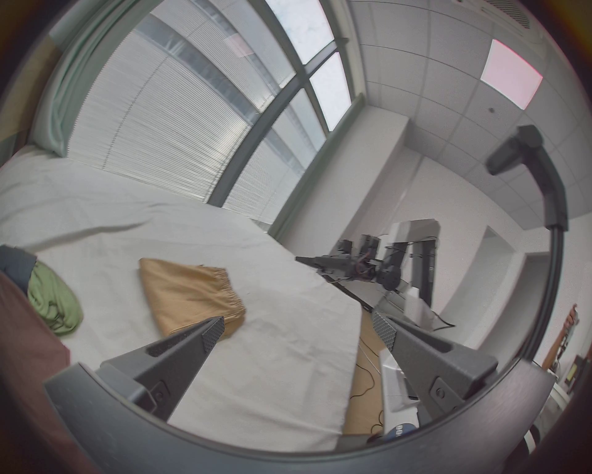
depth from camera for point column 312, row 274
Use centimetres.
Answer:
117.4
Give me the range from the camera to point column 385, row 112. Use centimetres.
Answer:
197.6
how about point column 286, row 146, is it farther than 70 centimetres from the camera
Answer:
yep
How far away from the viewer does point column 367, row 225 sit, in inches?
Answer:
103.9
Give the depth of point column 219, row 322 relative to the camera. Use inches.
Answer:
3.3
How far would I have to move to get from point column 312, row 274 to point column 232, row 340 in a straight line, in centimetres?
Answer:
88.8
